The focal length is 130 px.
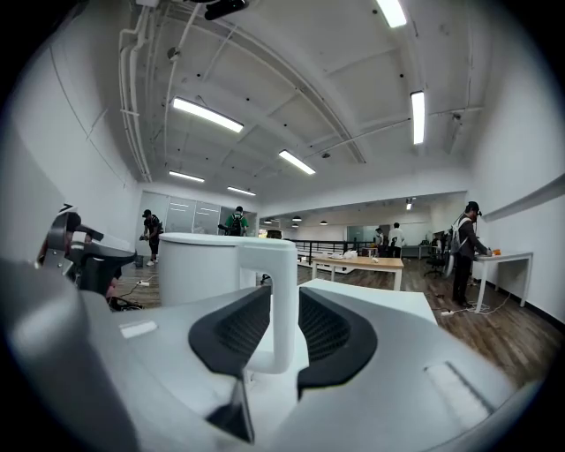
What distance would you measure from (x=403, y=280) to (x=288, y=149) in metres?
4.384

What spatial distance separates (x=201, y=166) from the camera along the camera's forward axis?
416.7 centimetres

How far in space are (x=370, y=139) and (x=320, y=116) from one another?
48.93 inches

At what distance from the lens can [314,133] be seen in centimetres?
261.4

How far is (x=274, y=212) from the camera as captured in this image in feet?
18.477

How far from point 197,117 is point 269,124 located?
160.7 centimetres

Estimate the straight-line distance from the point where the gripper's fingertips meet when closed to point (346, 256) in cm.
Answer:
176.6

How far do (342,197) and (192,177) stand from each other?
450.0 cm

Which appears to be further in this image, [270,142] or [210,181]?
[210,181]

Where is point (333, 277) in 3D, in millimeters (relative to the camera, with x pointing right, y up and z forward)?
(808, -906, 2053)

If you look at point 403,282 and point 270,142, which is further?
point 270,142

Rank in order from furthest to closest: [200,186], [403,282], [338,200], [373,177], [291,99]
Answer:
[200,186] > [338,200] > [373,177] > [403,282] > [291,99]

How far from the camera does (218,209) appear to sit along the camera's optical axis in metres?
5.119

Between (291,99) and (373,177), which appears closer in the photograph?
(291,99)

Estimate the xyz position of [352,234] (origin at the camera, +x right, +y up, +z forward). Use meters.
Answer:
(2.758, -0.457, 5.054)

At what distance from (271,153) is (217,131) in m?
1.552

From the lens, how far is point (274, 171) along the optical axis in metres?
4.760

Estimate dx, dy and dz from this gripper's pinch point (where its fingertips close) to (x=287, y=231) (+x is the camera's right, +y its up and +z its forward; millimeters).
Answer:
(135, -339, 5934)

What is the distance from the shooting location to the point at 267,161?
3.961 meters

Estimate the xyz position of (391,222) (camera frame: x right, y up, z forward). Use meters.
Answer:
(4.172, 0.008, 4.398)

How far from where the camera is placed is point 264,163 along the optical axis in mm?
4146

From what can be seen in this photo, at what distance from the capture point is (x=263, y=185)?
6116mm

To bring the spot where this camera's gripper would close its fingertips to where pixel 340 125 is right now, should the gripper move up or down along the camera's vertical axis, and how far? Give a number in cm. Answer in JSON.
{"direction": "up", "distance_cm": 185.8}

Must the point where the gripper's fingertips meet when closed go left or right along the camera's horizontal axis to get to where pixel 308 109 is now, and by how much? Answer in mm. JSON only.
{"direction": "right", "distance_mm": 446}

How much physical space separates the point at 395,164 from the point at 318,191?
7.706 feet

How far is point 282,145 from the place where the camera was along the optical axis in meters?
3.164

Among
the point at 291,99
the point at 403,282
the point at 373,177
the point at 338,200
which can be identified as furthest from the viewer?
the point at 338,200
